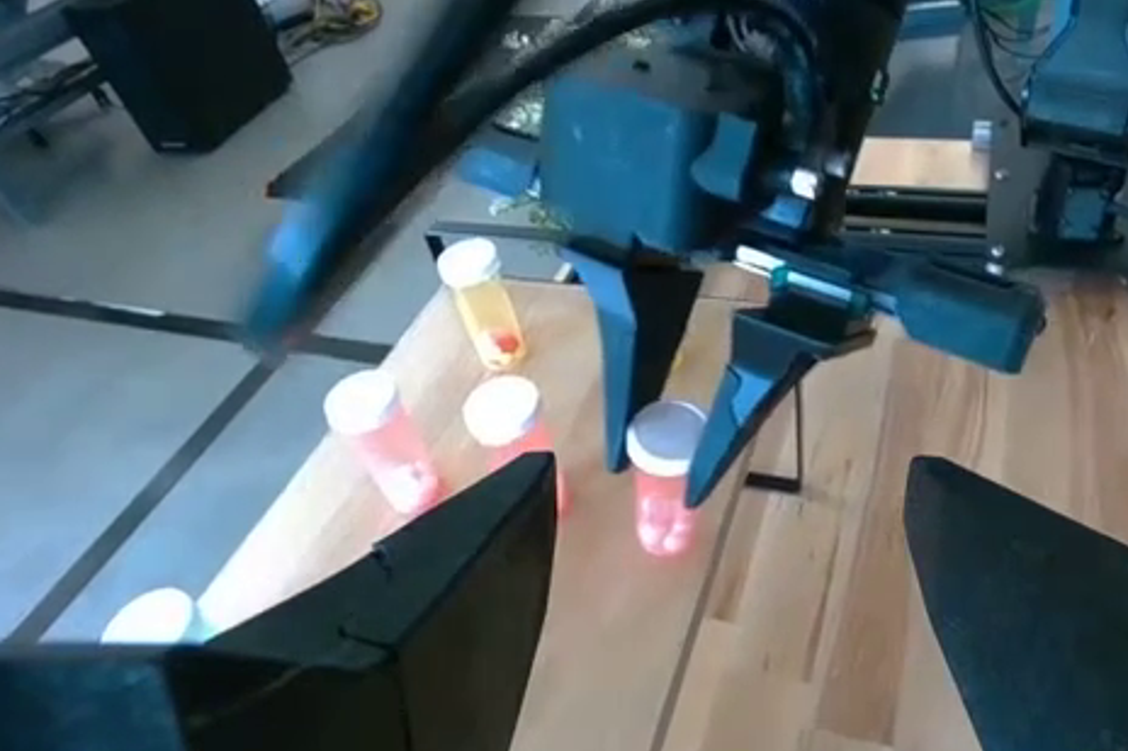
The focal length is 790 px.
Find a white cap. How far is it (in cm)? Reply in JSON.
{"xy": [667, 424], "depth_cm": 27.1}
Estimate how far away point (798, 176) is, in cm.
22.8
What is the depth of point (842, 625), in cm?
41.8
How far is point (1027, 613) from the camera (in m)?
0.078
